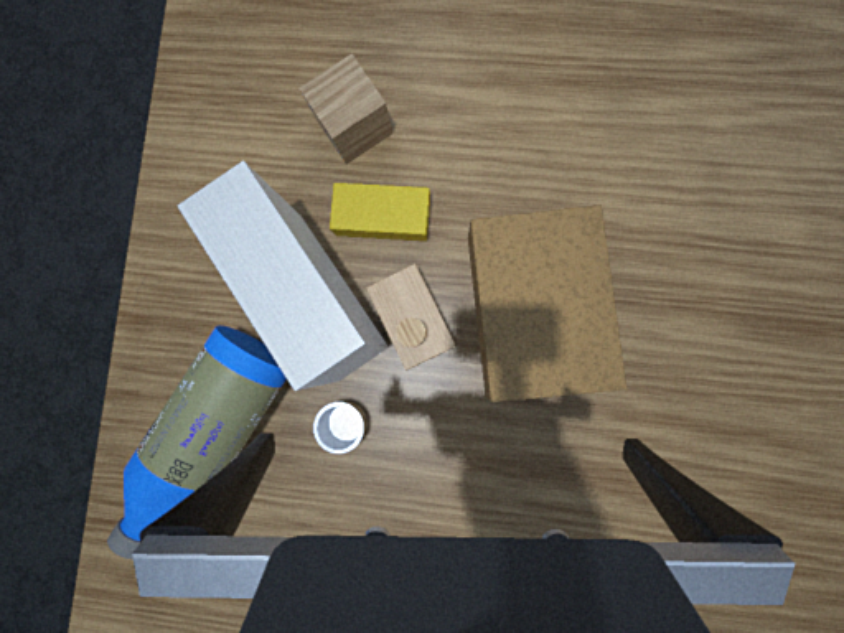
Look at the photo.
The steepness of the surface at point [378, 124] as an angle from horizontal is 90°.
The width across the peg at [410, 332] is 0.02 m.
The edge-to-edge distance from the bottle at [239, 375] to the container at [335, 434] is 0.03 m.
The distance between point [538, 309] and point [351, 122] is 0.19 m.
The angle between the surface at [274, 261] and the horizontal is 0°.
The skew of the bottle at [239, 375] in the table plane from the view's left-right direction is 58°.
